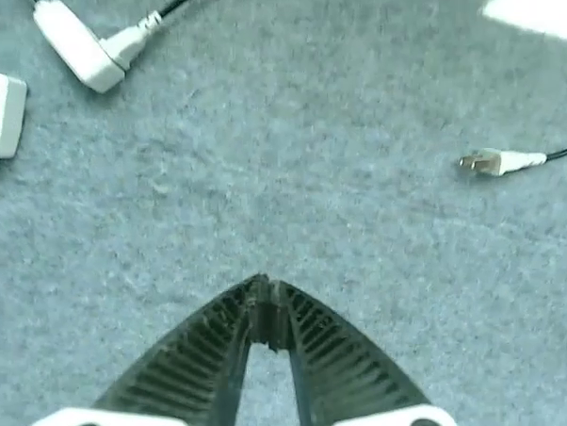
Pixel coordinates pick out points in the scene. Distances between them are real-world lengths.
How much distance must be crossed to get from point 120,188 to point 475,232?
0.23 m

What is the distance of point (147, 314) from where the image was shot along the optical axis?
0.911 ft

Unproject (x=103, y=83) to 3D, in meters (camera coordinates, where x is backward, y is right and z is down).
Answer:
(-0.260, -0.108, -0.078)

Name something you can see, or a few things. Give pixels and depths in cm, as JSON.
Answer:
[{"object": "worktop", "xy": [316, 199], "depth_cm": 27.4}]

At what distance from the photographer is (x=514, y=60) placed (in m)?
0.27

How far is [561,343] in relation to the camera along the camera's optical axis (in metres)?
0.28

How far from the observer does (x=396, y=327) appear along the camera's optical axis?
27.8 centimetres

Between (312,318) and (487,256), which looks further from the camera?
(487,256)

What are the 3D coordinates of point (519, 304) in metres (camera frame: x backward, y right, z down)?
(-0.279, 0.157, 0.061)

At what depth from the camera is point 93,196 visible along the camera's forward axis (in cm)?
27.3

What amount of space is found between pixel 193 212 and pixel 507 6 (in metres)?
0.24

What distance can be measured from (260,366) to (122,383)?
0.21 metres

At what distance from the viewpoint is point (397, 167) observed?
273 mm

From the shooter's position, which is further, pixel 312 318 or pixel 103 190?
pixel 103 190

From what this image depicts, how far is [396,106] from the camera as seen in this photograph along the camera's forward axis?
272mm

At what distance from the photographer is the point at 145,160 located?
0.27 m

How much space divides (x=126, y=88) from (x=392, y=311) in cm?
22.2
